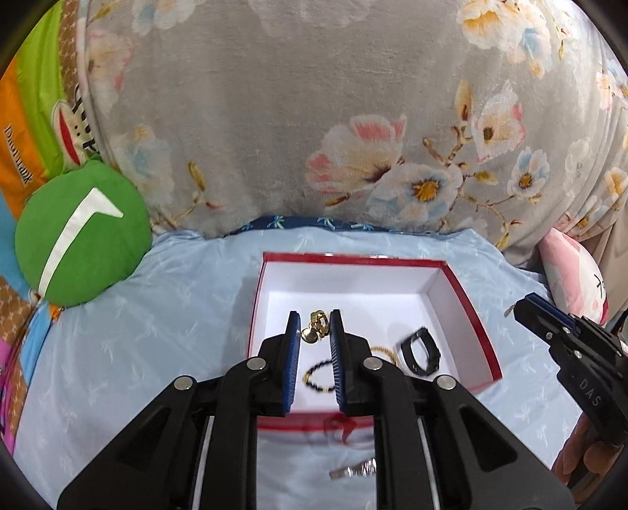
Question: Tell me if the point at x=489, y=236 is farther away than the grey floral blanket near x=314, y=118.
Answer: yes

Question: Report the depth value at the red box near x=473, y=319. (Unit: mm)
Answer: Relative to the camera, the red box near x=473, y=319 sits at a depth of 310 mm.

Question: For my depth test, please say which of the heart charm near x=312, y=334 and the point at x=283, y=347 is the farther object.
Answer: Of the heart charm near x=312, y=334 and the point at x=283, y=347, the one sitting further away is the heart charm near x=312, y=334.

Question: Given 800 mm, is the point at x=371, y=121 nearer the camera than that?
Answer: yes

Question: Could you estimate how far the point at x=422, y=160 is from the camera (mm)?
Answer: The image puts the point at x=422, y=160 at a depth of 421 mm.

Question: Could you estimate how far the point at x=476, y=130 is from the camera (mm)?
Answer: The scene depth at the point at x=476, y=130 is 353 mm.

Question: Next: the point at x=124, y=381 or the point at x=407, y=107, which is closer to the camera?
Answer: Of the point at x=124, y=381 and the point at x=407, y=107, the lower depth value goes to the point at x=124, y=381.

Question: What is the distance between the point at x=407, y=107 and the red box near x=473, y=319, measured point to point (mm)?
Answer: The point at x=407, y=107 and the red box near x=473, y=319 sit about 366 mm from each other.

